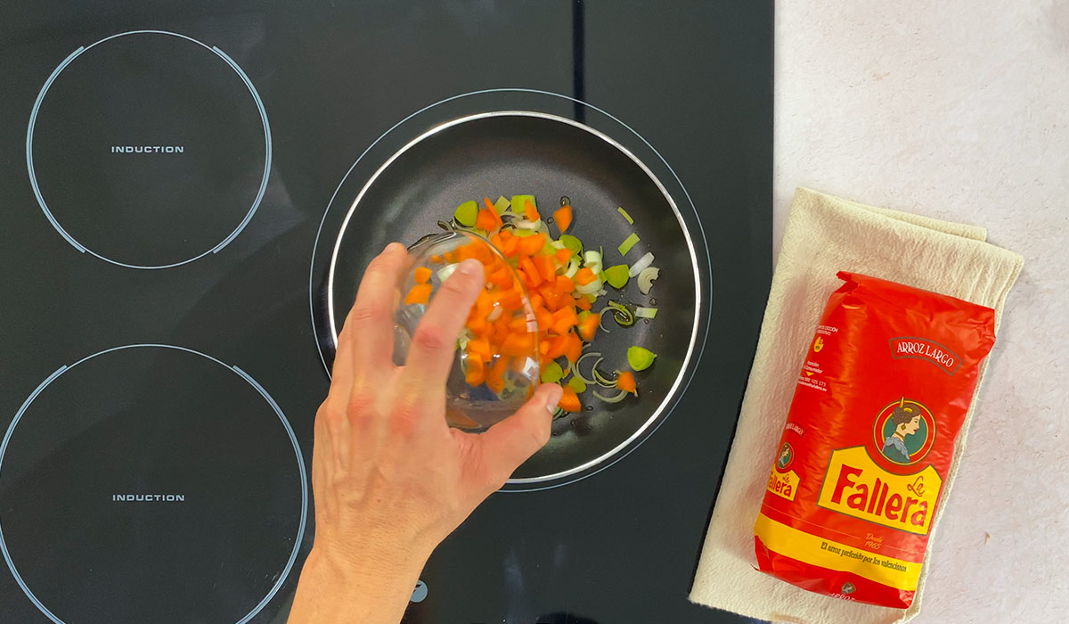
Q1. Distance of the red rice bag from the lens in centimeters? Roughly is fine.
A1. 41 cm.

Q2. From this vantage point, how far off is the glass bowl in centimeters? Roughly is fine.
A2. 41 cm.

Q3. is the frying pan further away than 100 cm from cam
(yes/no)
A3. No.

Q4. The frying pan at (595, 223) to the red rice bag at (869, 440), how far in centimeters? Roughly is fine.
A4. 20 cm.

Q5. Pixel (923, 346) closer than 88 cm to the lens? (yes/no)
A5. Yes.

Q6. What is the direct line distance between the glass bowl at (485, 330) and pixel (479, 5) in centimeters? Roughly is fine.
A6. 20 cm.

